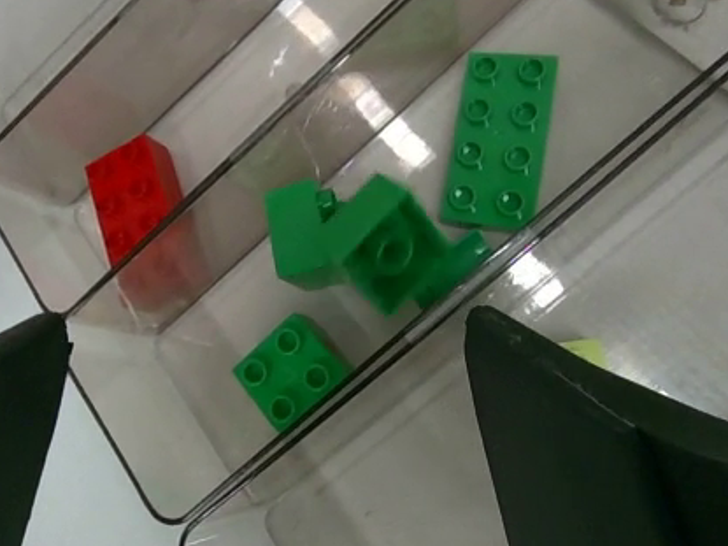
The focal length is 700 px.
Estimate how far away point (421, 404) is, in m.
0.240
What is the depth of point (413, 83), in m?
0.256
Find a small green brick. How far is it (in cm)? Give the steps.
Position in the image: (292, 371)
Endpoints: (254, 403), (326, 339)
Apparent size = √((326 − 254)² + (403 − 339)²) = 96 px
Physical size ≈ 3.3 cm
Depth = focal length × physical size ÷ apparent size = 700 × 3.3 ÷ 96 = 24.1 cm
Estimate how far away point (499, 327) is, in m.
0.127
